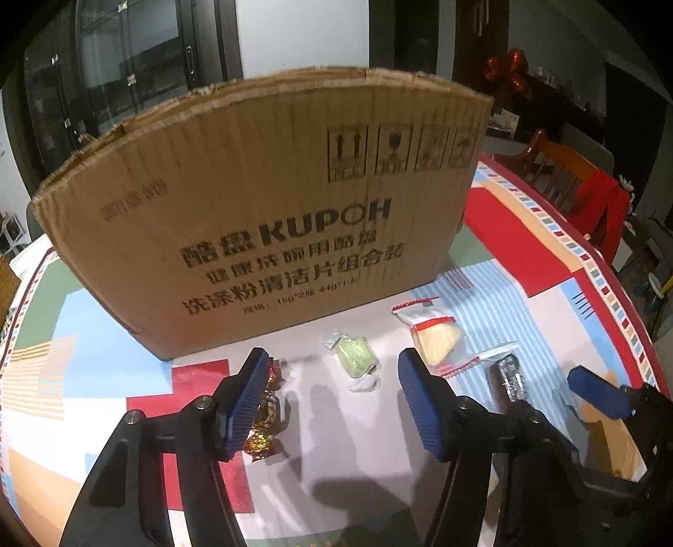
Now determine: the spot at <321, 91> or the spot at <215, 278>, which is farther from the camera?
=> spot at <215, 278>
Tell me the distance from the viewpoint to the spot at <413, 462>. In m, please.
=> 0.118
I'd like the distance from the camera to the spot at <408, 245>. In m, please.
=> 0.150
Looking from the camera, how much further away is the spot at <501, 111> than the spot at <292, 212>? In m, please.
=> 1.565
